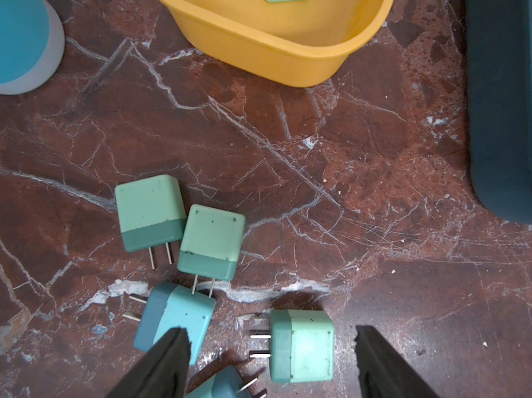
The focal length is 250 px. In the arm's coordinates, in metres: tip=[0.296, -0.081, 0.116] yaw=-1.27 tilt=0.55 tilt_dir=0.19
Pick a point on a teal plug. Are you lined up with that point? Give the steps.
Teal plug: at (300, 334)
Spot straight below the gripper: (261, 276)
Offset right in the picture ≈ 0.026 m
Offset up in the picture ≈ -0.033 m
Picture right, in the arm's axes = (cos(yaw), sin(yaw)) = (cos(-1.27), sin(-1.27)) = (0.296, -0.955)
Picture up, in the arm's axes = (-sin(yaw), cos(yaw)) = (0.955, 0.296)
Move = offset right * picture right + offset up * picture up = 0.026 * (0.296, -0.955) + (-0.033) * (0.955, 0.296) = (-0.024, -0.035) m
New position = tip + move = (0.296, -0.081) + (-0.024, -0.035) = (0.272, -0.116) m
Length of the move = sqrt((-0.024)^2 + (-0.035)^2) = 0.042 m
Lined up (within 0.02 m)? 0.042 >= 0.02, so no
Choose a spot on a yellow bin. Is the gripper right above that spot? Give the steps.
Yellow bin: at (263, 41)
Spot straight below the gripper: (261, 276)
Offset right in the picture ≈ -0.001 m
Offset up in the picture ≈ 0.139 m
Picture right, in the arm's axes = (cos(yaw), sin(yaw)) = (cos(-1.27), sin(-1.27)) = (0.296, -0.955)
Picture up, in the arm's axes = (-sin(yaw), cos(yaw)) = (0.955, 0.296)
Move = offset right * picture right + offset up * picture up = -0.001 * (0.296, -0.955) + 0.139 * (0.955, 0.296) = (0.132, 0.042) m
New position = tip + move = (0.296, -0.081) + (0.132, 0.042) = (0.428, -0.039) m
Length of the move = sqrt(0.132^2 + 0.042^2) = 0.139 m
Lined up (within 0.02 m)? 0.139 >= 0.02, so no
